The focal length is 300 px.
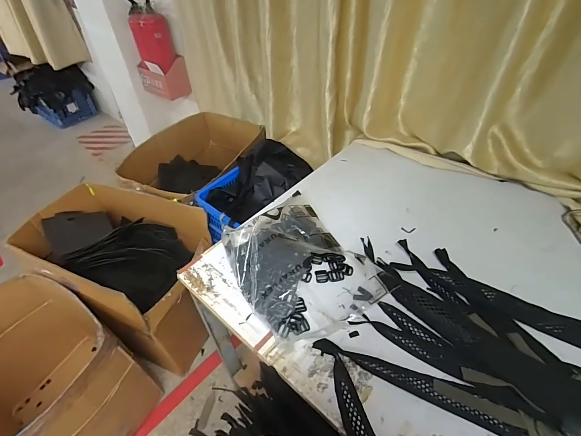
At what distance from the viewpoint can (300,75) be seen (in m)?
1.220

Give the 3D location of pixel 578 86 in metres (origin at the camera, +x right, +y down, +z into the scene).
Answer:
(0.639, -0.292, 0.734)

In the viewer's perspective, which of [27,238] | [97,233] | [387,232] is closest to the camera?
[387,232]

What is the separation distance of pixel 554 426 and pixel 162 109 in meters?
2.175

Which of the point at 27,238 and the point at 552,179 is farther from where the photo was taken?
the point at 27,238

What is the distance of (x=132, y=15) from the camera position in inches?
60.83

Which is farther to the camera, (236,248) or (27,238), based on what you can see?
(27,238)

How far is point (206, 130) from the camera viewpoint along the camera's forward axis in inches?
65.03

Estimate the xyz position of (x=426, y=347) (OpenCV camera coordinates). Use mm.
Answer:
(242, 234, 555)

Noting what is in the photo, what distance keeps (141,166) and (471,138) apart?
4.280 ft

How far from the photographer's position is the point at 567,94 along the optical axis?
758 mm

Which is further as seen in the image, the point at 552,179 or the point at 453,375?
the point at 552,179

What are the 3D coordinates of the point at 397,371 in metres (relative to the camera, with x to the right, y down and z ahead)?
(0.178, 0.260, 0.518)

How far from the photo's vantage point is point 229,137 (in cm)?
166.8

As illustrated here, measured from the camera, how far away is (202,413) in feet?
3.617

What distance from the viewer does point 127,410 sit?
3.107ft

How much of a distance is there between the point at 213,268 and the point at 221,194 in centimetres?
49.9

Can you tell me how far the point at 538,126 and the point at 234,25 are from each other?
1.065 meters

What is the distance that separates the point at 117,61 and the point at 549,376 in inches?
91.62

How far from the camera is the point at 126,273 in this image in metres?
1.118

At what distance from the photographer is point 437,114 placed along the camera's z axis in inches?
35.85

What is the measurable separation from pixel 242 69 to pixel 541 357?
1.312 m

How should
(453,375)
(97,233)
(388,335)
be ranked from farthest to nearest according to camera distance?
(97,233), (388,335), (453,375)
